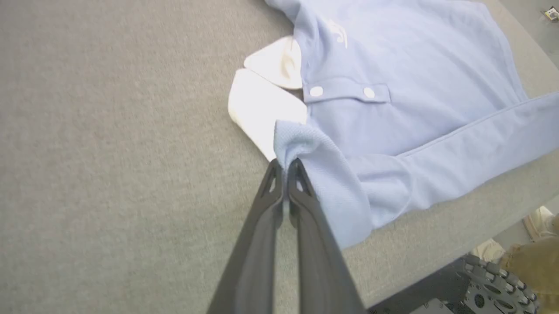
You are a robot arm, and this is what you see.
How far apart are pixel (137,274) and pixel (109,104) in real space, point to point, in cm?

The distance is about 14.4 centimeters.

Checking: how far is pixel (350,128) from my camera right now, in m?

The camera is 0.203 meters from pixel (350,128).

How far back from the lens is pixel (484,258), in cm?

It's roughly 40.4 centimeters from the lens.

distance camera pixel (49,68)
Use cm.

Estimated at 18.9 centimeters.

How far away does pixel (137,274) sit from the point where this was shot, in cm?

Estimated at 15.3 centimeters.

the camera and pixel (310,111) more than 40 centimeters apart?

no

